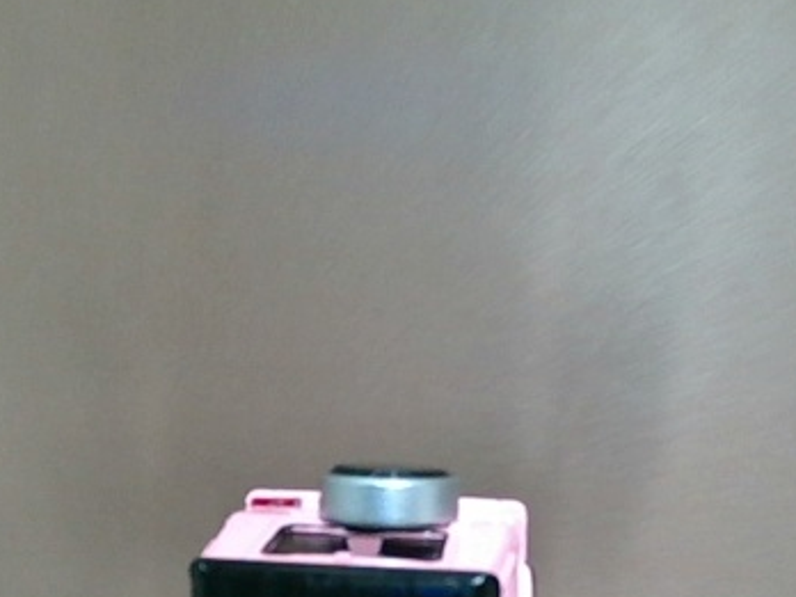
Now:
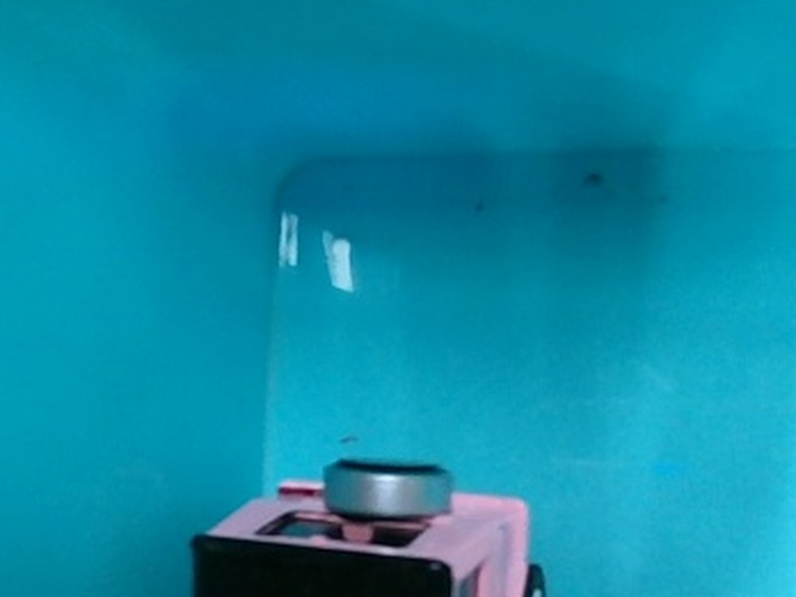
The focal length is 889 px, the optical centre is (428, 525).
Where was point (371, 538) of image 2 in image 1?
moved
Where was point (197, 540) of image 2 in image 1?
moved
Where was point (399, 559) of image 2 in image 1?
moved
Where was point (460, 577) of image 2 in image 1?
moved
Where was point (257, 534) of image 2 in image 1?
moved
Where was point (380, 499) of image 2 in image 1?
moved
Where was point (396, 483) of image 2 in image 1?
moved
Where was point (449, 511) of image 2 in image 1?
moved
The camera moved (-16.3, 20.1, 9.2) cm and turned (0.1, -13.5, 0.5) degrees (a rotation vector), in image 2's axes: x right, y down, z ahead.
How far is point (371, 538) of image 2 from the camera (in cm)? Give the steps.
In image 1: it moved, so can't triangulate
Estimated depth ≈ 12.9 cm
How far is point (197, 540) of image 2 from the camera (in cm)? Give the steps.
In image 1: it moved, so can't triangulate
Estimated depth ≈ 12.1 cm
